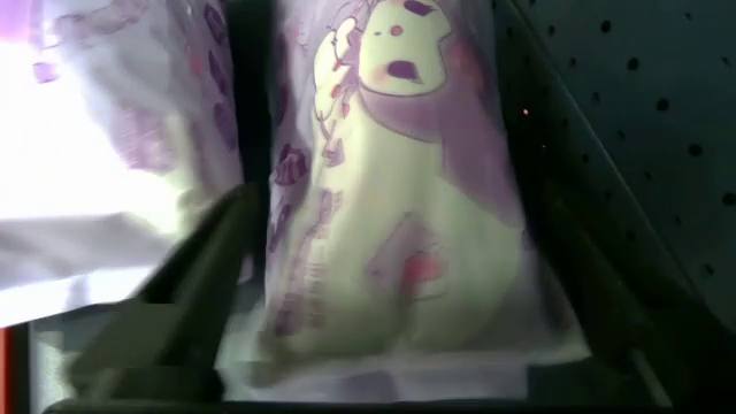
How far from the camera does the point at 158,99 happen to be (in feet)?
0.381

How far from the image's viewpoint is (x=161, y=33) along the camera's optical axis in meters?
0.123

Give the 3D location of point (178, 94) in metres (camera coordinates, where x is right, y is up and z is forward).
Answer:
(-0.060, 0.036, 0.120)

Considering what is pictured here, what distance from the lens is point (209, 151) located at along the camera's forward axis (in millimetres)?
123

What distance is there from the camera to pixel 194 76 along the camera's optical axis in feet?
0.422

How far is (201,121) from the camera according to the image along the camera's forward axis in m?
0.123

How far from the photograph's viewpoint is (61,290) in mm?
115

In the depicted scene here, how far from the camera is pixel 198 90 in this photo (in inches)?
5.03

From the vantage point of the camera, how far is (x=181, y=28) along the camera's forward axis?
0.129 m

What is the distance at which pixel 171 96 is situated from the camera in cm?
11.9
